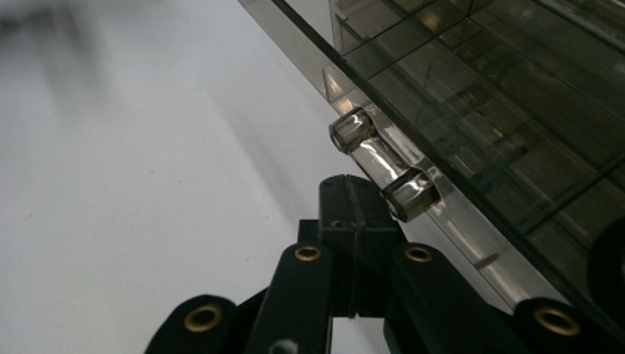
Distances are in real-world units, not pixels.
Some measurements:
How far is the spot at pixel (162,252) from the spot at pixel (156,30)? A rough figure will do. 20 centimetres
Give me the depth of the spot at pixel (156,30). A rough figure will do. 28 centimetres
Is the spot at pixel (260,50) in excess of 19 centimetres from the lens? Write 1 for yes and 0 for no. 1
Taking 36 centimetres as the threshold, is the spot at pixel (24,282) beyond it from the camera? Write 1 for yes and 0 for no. 0
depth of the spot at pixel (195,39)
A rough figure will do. 26 centimetres
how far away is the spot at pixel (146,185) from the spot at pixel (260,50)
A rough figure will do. 13 centimetres
